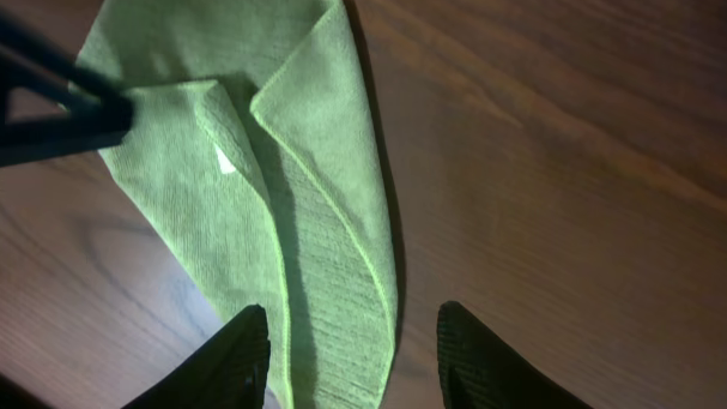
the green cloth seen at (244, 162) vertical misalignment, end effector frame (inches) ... down 0.9
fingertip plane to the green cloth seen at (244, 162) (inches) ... 7.3
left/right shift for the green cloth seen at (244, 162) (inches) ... left 2.9
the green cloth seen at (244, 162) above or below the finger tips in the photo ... above
